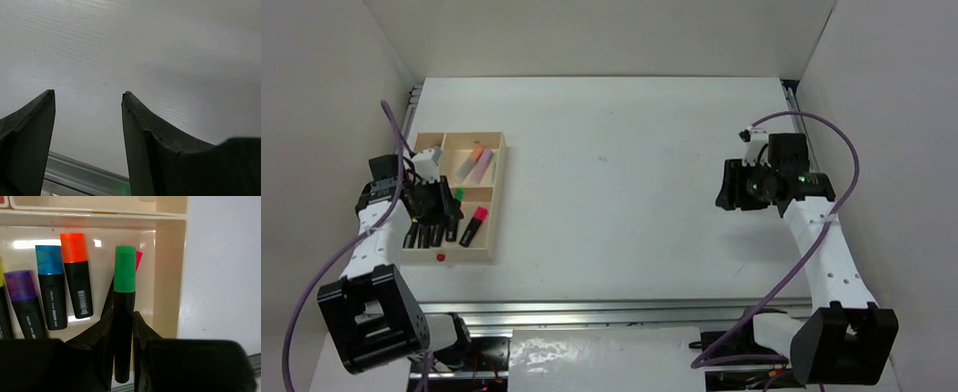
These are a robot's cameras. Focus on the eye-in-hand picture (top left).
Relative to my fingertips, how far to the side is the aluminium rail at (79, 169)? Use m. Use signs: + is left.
0.019
